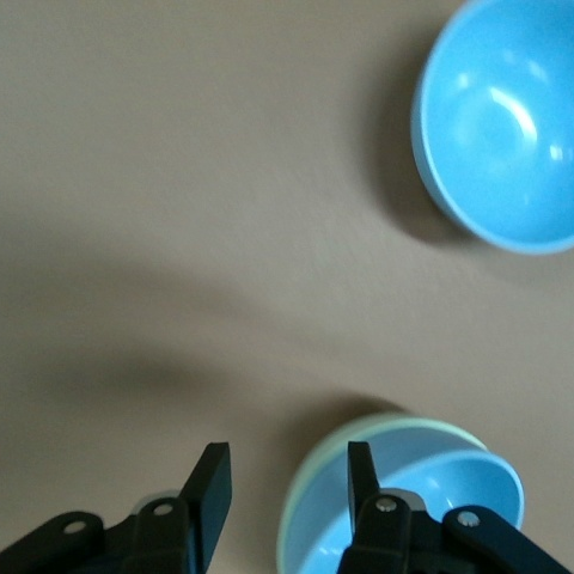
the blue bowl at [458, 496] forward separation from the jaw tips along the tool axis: 10.8 centimetres
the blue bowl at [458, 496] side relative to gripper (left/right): Right
